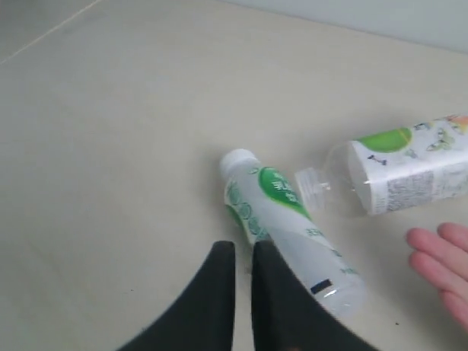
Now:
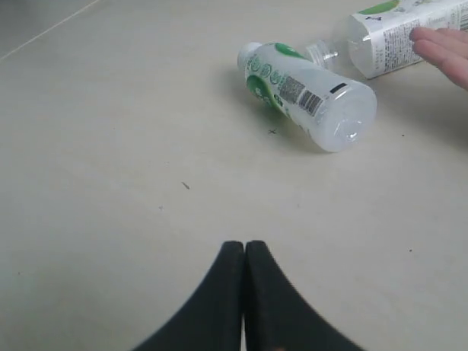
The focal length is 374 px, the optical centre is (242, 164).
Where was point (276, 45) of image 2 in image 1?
[261, 175]
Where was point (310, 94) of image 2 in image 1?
hidden
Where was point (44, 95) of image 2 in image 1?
[17, 149]
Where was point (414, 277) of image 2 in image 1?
out of view
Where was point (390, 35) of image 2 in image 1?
[395, 185]
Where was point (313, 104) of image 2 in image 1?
hidden
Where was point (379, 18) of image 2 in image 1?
[383, 162]
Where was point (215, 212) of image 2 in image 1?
out of view
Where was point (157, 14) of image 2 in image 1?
[151, 48]
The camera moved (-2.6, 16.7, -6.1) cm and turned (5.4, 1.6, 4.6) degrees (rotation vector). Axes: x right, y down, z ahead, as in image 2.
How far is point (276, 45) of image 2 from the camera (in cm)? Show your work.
Same point in image 1: (261, 175)
Lens distortion: small
Corrected for the turn = (261, 175) rotated by (-5.4, -1.6, -4.6) degrees = (253, 209)
Shift in y = 209 − 45 = 164 px
Pixels from centre = 209 − 164 = 45 px
Depth = (focal length × move down − pixels from centre × move ahead) ÷ shift = (374 × 16.7 − 45 × (-6.1)) ÷ 164 = (6245.8 − (-274.5)) ÷ 164 = 6520.3 ÷ 164 = 39.8 cm
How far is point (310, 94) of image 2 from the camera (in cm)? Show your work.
Same point in image 1: hidden, so can't triangulate
Estimated depth ≈ 32.8 cm
